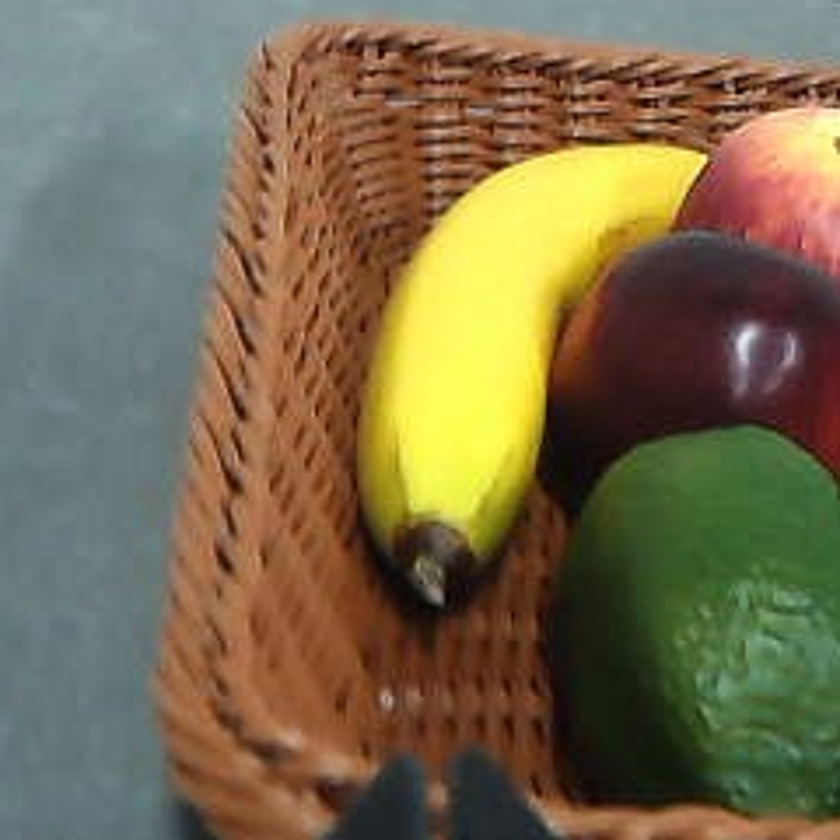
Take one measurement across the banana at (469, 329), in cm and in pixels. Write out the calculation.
True size ≈ 3.8 cm
Opposite edges: (394, 290), (549, 372)
Apparent size = sqrt((549 - 394)^2 + (372 - 290)^2) = 175 px
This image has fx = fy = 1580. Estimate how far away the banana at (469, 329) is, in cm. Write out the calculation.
Distance = focal length * true size / apparent size = 1580 * 3.8 / 175 = 34.3 cm
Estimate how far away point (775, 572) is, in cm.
25.0
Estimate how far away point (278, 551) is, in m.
0.248
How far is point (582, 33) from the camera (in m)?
0.651
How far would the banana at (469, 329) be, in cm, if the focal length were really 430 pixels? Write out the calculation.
Distance = focal length * true size / apparent size = 430 * 3.8 / 175 = 9.3 cm
